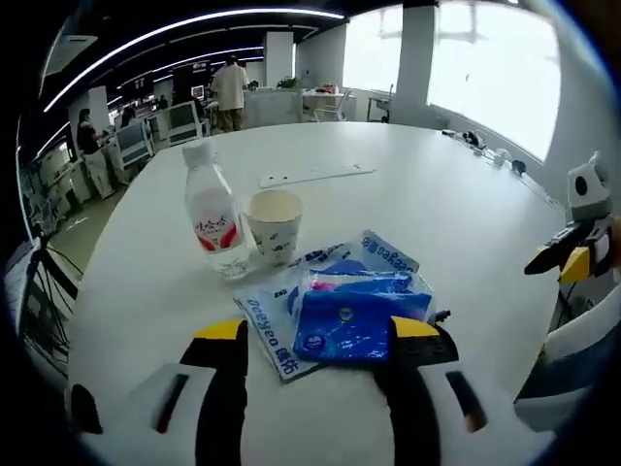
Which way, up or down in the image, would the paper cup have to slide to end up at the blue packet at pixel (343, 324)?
Down.
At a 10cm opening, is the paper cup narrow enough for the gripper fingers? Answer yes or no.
Yes.
